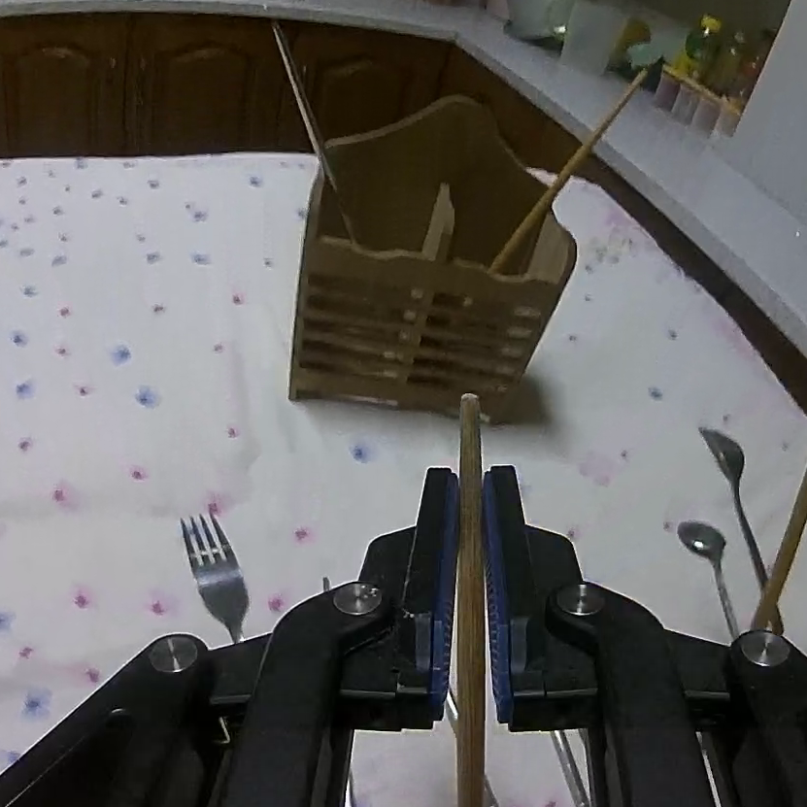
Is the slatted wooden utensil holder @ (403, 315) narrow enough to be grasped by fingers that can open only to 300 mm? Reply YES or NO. YES.
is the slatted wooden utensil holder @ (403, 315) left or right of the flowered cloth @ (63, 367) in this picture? right
